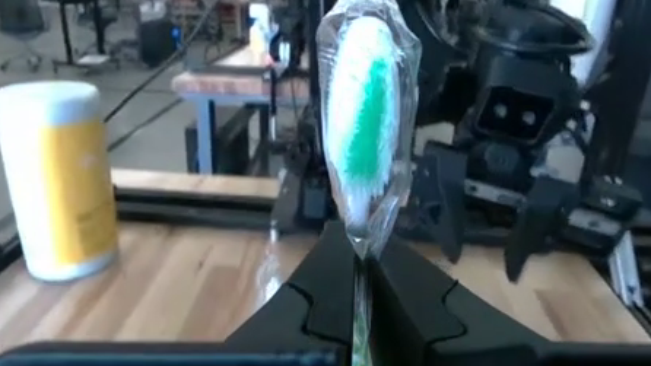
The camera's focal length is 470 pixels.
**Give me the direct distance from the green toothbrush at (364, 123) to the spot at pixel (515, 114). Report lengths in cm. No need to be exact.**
approximately 28 cm

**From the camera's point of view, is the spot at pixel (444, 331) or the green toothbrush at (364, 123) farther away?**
the green toothbrush at (364, 123)

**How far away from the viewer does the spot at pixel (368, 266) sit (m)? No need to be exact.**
approximately 0.09 m

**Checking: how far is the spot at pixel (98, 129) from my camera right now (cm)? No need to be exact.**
approximately 54 cm

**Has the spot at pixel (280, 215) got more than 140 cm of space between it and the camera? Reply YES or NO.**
NO

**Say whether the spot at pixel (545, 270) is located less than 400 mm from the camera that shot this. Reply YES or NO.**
NO

